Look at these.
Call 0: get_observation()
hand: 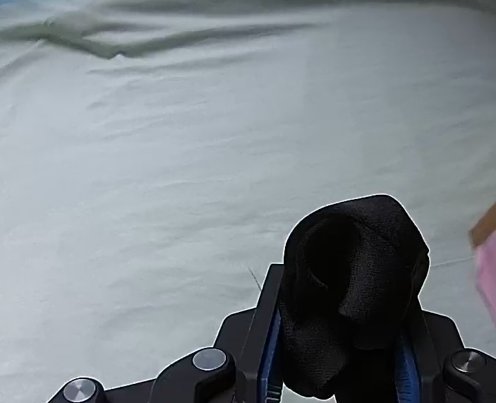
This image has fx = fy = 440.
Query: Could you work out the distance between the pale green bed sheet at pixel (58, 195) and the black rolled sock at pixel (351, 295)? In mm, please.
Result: 440 millimetres.
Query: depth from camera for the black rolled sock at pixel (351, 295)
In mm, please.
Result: 88 millimetres.
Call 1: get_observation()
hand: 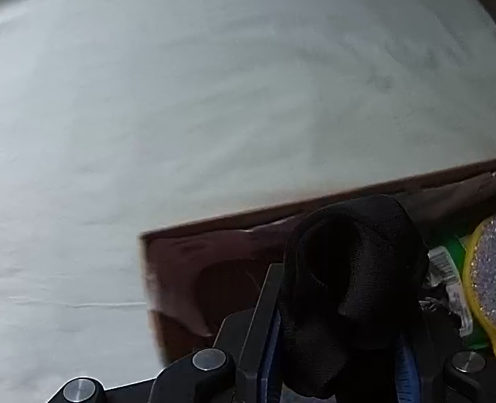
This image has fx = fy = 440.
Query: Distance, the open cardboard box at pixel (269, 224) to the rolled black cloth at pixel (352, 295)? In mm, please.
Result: 179 millimetres.
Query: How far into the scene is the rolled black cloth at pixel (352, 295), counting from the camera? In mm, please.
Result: 87 millimetres.
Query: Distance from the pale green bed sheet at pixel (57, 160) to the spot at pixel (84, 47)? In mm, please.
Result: 126 millimetres.
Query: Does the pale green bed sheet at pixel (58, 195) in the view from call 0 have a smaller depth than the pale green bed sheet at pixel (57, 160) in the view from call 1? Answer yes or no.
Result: No.
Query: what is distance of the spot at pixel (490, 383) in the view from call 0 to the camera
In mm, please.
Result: 65 millimetres.
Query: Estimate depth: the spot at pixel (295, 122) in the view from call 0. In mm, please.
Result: 503 millimetres.
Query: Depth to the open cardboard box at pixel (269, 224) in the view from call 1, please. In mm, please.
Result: 266 millimetres.
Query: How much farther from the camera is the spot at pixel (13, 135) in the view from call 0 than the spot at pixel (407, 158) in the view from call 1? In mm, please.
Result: 131 millimetres.
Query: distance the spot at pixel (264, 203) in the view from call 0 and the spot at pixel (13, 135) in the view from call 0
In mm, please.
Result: 335 millimetres.
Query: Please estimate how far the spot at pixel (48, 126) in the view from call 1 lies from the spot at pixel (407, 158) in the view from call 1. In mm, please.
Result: 338 millimetres.
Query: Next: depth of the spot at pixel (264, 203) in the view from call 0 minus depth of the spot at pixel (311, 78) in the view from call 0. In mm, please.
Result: -81 millimetres.
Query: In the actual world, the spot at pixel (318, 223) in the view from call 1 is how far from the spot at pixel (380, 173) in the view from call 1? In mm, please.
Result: 285 millimetres.
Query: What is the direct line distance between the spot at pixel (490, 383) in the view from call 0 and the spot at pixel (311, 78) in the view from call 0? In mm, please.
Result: 510 millimetres.
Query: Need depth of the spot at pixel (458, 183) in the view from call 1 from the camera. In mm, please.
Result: 270 millimetres.
